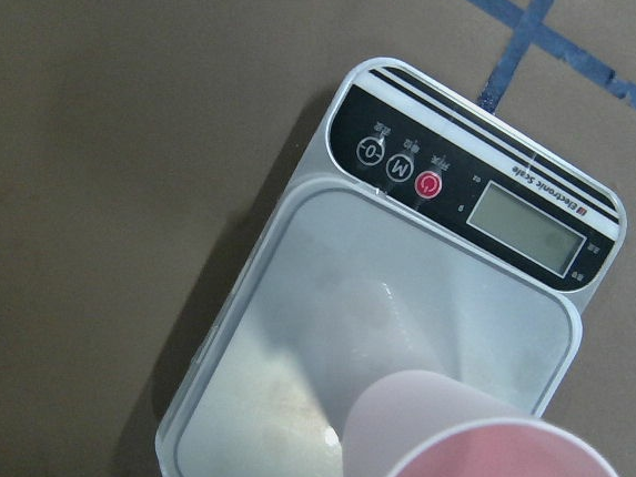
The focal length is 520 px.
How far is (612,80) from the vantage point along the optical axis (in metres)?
0.247

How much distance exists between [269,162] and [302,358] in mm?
88

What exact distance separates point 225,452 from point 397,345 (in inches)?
3.32

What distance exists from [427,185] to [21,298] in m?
0.185

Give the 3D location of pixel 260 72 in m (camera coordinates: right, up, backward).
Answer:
(-0.025, 0.073, -0.227)

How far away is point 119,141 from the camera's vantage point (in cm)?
22.3

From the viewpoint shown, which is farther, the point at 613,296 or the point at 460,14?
the point at 613,296

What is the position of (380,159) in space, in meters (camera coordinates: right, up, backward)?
(0.026, 0.034, -0.219)

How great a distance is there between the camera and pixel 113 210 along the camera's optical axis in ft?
0.745

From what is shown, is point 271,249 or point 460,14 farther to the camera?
point 460,14

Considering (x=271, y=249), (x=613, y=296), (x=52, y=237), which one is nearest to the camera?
(x=271, y=249)

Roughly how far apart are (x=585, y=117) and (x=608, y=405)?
0.151 m

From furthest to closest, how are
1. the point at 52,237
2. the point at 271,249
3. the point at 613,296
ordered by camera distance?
the point at 613,296, the point at 52,237, the point at 271,249

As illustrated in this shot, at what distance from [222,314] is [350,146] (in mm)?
87

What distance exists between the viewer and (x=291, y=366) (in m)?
0.212

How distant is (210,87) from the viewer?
22.5cm

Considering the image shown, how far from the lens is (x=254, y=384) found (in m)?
0.211

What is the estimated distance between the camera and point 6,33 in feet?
0.696

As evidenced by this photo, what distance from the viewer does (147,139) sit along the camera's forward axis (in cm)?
22.5

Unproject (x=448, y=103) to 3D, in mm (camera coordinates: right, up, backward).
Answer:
(55, 57, -220)

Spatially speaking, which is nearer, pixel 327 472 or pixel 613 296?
pixel 327 472

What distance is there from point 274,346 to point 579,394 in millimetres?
170

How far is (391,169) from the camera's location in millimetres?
220
